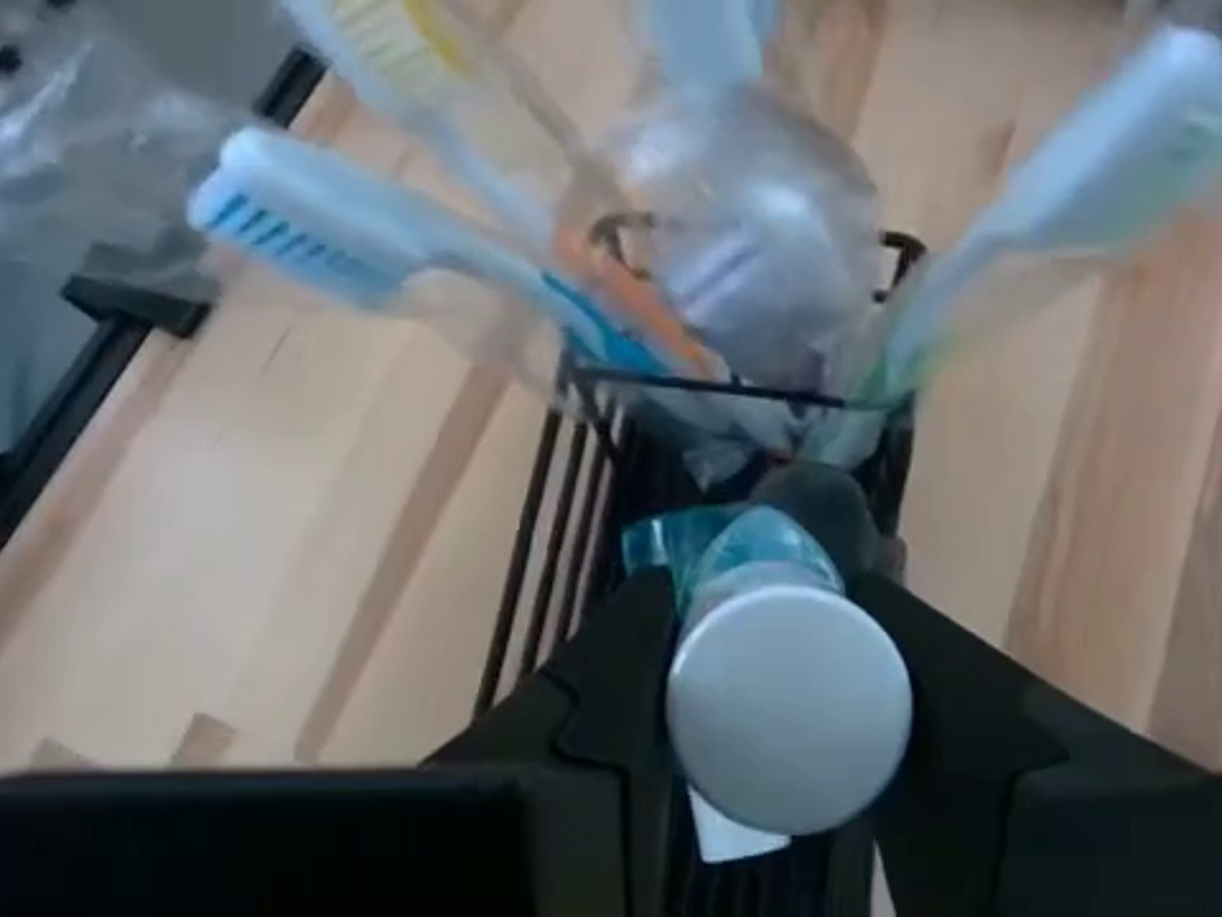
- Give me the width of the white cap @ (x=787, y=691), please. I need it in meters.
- roughly 0.021 metres
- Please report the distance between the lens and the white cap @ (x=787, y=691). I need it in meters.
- roughly 0.072 metres
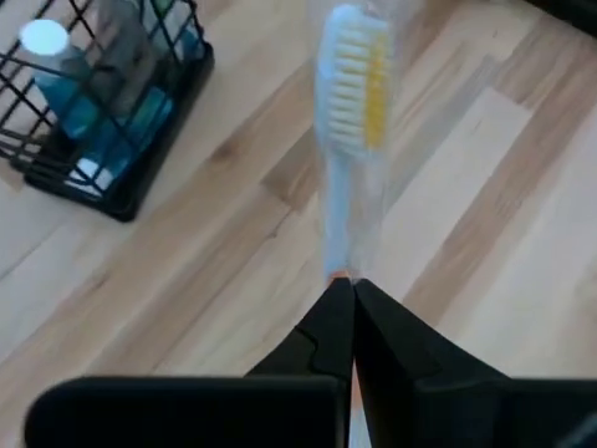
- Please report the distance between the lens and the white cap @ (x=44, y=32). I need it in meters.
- roughly 0.213 metres
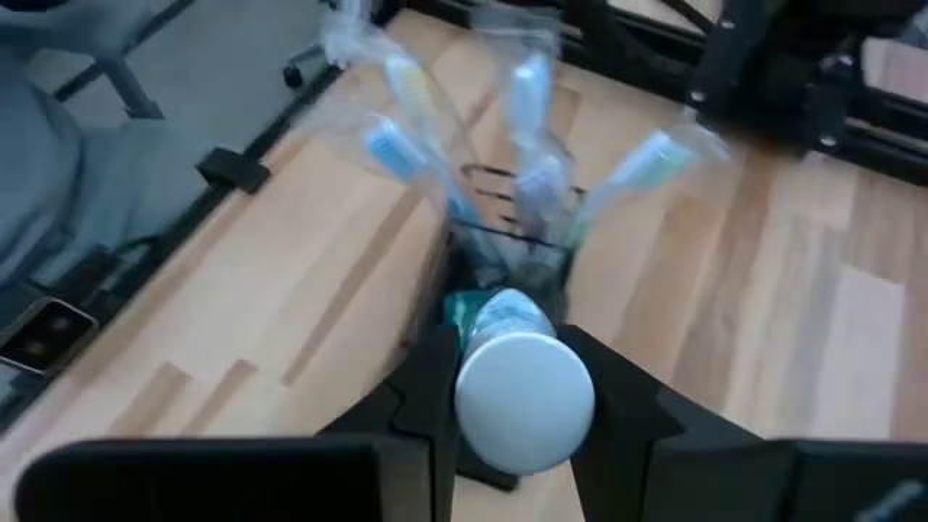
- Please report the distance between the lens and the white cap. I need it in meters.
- roughly 0.075 metres
